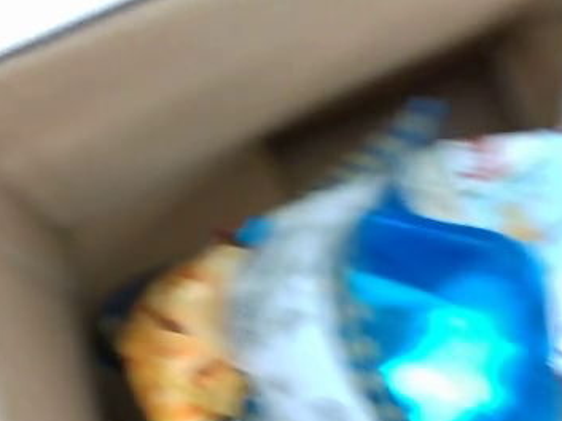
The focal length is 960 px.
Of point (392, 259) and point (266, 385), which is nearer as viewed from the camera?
point (392, 259)

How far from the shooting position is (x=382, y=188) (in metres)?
0.285

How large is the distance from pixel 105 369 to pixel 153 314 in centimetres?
8.4

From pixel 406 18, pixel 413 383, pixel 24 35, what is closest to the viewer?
pixel 413 383

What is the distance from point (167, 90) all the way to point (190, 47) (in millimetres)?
26

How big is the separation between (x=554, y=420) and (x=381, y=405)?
0.043m

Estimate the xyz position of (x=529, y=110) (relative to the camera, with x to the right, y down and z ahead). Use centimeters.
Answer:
(10.9, -4.3, 43.4)

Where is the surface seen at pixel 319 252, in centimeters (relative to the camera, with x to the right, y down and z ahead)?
(1.1, 1.2, 27.6)

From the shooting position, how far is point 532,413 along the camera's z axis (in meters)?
0.245

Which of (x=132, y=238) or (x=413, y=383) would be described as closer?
(x=413, y=383)

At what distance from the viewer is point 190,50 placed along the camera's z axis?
334 millimetres

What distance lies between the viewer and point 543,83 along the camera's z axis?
0.424 metres

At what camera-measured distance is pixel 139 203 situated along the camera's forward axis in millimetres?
435

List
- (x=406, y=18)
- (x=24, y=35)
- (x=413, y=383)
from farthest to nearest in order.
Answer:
(x=406, y=18) → (x=24, y=35) → (x=413, y=383)

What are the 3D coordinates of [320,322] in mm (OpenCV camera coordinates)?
(11, 31, 263)

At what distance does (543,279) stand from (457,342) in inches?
1.18

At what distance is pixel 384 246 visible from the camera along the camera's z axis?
25.4 centimetres

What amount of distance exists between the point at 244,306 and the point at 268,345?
2.0 centimetres

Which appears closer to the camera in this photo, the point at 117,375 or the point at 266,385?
the point at 266,385

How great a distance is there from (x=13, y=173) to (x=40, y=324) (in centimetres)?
6.0

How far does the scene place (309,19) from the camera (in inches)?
13.76

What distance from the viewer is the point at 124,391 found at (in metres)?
0.424

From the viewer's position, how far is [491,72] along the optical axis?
451 millimetres
